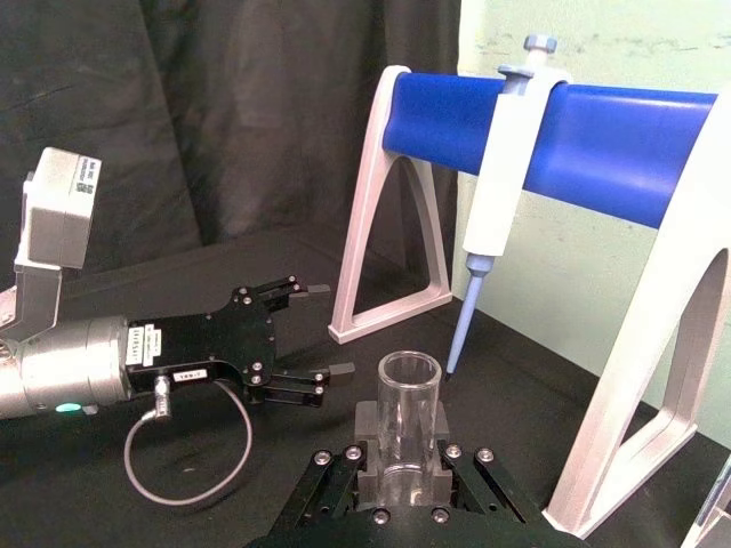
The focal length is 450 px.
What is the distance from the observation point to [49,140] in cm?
55.9

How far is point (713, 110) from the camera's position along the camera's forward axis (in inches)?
8.32

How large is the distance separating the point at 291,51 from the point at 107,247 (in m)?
0.399

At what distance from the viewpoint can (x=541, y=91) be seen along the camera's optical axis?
26.9cm

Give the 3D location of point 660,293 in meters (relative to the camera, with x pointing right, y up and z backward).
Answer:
(0.152, -0.010, -0.228)

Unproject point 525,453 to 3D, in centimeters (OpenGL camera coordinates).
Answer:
(13.3, -14.8, -36.8)

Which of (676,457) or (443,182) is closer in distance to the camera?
(676,457)

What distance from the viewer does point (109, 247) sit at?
2.152ft

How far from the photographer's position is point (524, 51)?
2.312ft

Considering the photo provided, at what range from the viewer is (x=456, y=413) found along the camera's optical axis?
407 millimetres

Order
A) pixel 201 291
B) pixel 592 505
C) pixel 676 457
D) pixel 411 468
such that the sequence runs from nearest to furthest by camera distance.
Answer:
pixel 411 468, pixel 592 505, pixel 676 457, pixel 201 291

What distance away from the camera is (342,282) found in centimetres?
48.3

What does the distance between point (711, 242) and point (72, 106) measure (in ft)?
2.172

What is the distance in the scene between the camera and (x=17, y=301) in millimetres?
225

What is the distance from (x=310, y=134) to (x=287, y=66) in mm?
110

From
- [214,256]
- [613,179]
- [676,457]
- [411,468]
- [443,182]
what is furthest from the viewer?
[443,182]

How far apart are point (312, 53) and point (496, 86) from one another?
46.0cm

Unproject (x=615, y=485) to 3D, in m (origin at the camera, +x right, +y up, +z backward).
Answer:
(0.182, -0.154, -0.324)

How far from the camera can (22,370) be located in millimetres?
261

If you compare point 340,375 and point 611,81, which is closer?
point 340,375

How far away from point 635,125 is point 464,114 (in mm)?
129

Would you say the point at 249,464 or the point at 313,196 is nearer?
the point at 249,464

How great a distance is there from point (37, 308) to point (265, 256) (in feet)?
1.506
